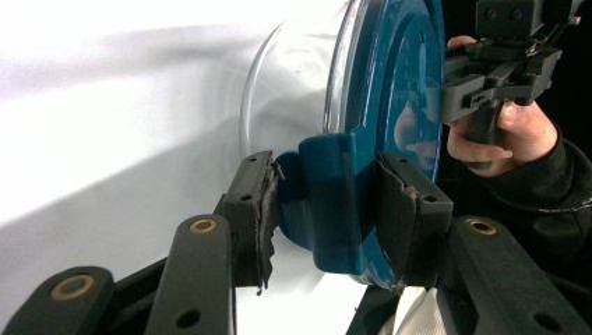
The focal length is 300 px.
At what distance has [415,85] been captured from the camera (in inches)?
6.13

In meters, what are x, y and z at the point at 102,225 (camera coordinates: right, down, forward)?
(-0.073, 0.022, 0.114)

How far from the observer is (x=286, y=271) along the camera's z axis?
0.168 m

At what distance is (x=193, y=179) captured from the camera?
0.483 ft

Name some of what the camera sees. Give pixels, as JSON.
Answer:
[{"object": "teal lid", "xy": [398, 90]}, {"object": "clear bowl", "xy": [293, 90]}]

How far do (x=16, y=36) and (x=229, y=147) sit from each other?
3.81 inches

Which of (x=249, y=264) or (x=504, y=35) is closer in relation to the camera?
(x=249, y=264)

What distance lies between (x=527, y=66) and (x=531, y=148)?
8.9cm

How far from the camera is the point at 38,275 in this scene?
97 mm

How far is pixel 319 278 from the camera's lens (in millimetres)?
184

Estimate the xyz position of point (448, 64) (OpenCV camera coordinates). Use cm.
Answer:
(12.2, -8.1, 23.7)

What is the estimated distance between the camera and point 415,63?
0.147m

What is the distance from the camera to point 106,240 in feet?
0.372

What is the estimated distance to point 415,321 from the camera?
0.305 metres

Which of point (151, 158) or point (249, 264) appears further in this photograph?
point (151, 158)

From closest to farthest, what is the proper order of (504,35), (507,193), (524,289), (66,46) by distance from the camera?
(524,289)
(66,46)
(504,35)
(507,193)

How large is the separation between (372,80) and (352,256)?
56 millimetres
